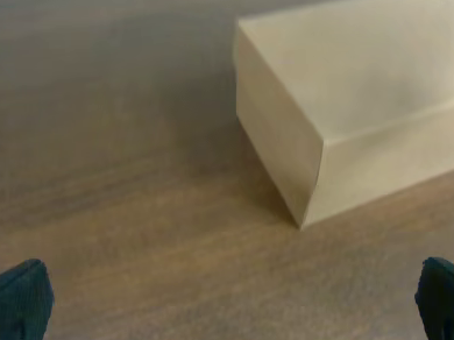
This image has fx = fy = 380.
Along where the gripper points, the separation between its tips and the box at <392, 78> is 6.5in.
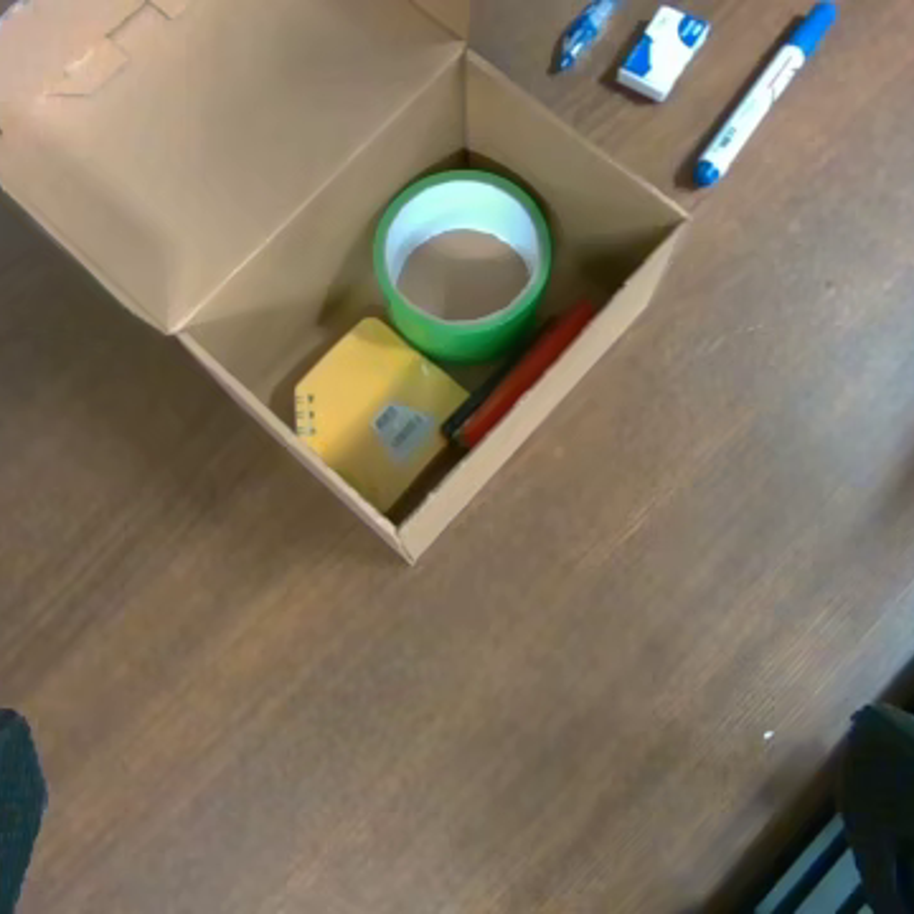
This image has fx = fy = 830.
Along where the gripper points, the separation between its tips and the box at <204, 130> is 13.1in.
